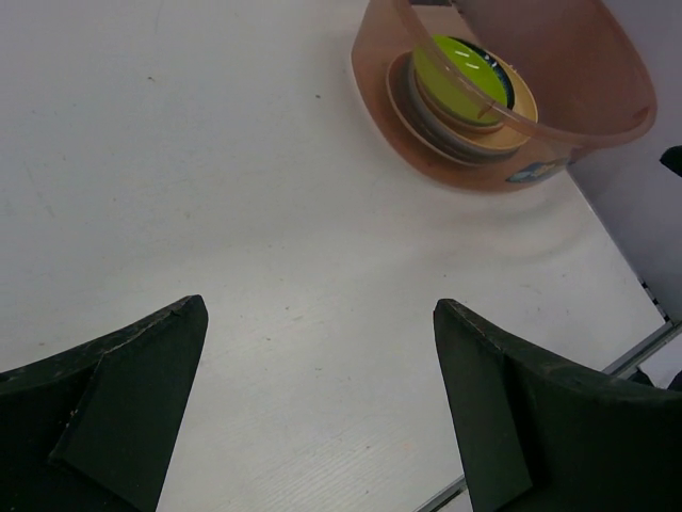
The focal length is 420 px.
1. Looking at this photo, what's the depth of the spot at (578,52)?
about 66.4 cm
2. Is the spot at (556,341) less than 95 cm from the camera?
yes
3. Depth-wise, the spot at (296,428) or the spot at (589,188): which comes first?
the spot at (296,428)
